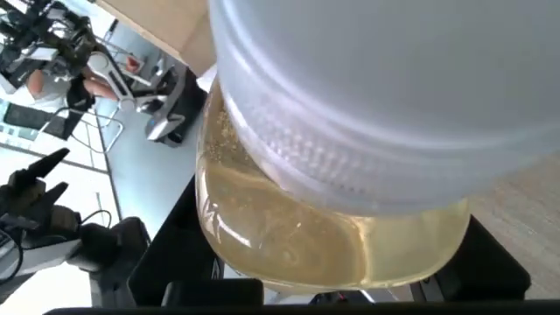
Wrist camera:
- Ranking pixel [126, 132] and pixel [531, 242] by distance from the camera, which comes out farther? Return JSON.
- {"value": "pixel [126, 132]"}
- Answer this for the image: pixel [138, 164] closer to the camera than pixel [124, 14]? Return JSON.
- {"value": false}
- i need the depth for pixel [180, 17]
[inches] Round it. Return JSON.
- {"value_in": 33}
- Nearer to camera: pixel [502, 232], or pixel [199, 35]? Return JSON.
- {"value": "pixel [502, 232]"}
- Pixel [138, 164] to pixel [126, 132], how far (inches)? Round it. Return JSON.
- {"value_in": 24}
